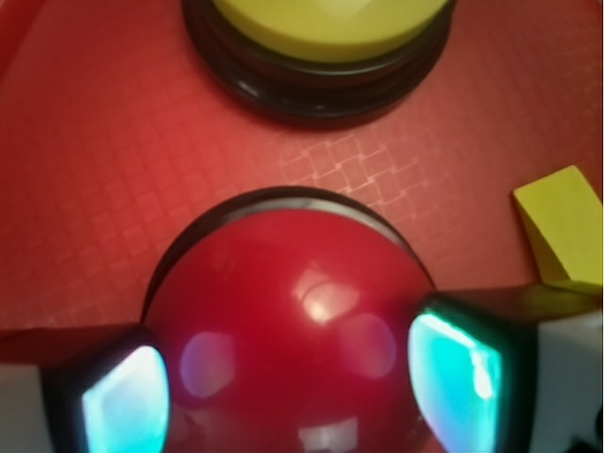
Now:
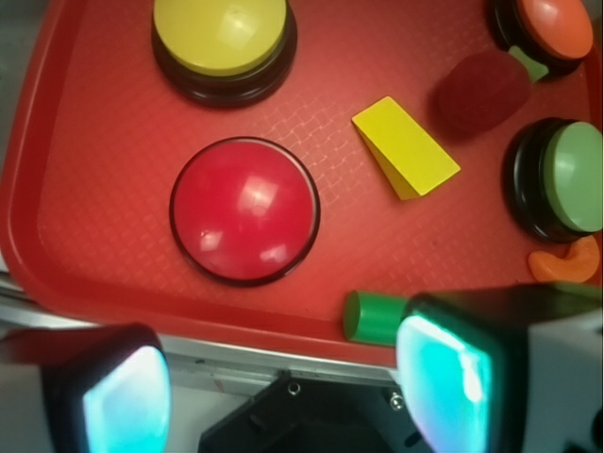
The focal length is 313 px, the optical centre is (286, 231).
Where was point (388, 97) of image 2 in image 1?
[573, 167]
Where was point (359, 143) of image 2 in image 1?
[517, 238]
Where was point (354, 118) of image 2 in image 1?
[517, 191]
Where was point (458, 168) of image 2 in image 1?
out of view
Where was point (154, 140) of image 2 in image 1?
[149, 157]
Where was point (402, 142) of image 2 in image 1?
[601, 261]
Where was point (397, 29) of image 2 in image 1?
[587, 64]
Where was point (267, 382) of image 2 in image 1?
out of view
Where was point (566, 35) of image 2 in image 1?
out of view
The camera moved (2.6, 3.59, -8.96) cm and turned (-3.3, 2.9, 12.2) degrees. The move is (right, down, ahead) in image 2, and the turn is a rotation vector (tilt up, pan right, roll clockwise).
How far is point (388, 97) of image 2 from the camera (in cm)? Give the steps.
Same point in image 1: (573, 167)
Lens distortion: too large to triangulate
Estimated depth: about 19.3 cm
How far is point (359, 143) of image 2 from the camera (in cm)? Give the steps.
Same point in image 1: (517, 238)
Lens distortion: too large to triangulate
Estimated depth: about 19.5 cm
